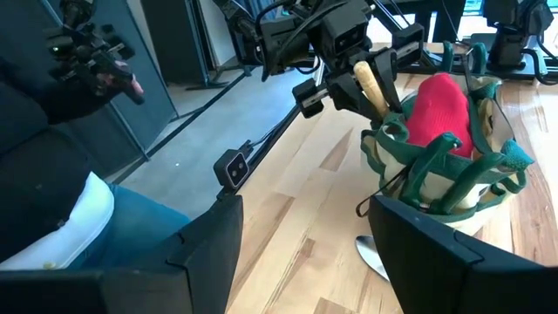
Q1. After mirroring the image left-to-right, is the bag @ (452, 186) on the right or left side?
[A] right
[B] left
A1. B

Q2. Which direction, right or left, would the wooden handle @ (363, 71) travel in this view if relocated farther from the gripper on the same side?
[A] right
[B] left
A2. A

